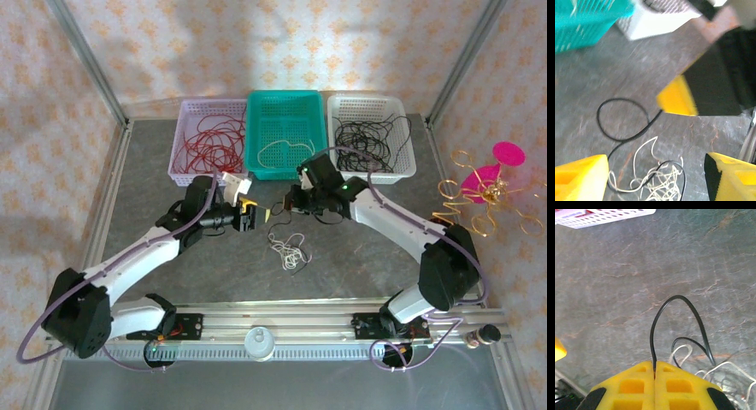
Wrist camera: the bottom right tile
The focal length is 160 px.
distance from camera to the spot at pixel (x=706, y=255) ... 8.4 inches
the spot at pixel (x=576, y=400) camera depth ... 16.3 inches
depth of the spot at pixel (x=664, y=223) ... 9.7 inches
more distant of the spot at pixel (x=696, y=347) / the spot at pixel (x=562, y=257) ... the spot at pixel (x=562, y=257)
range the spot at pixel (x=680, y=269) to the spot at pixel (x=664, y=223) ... 3.0 inches
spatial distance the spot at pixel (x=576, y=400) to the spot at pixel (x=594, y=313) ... 9.3 inches
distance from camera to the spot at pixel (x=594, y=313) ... 14.4 inches
